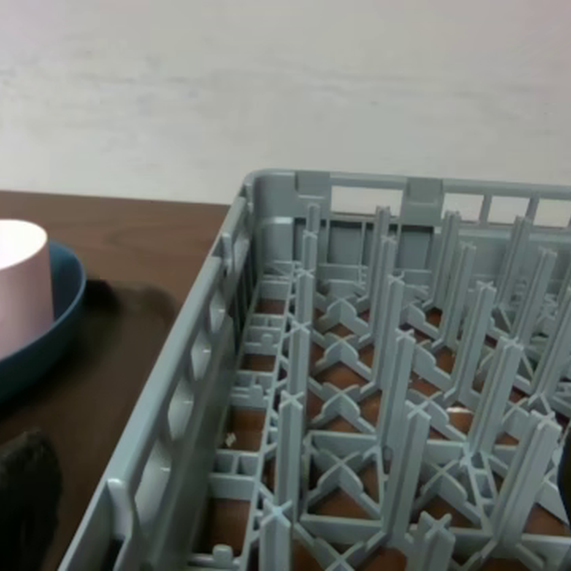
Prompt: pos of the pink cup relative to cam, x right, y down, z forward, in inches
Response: (-7.0, 0.3, 12.2)

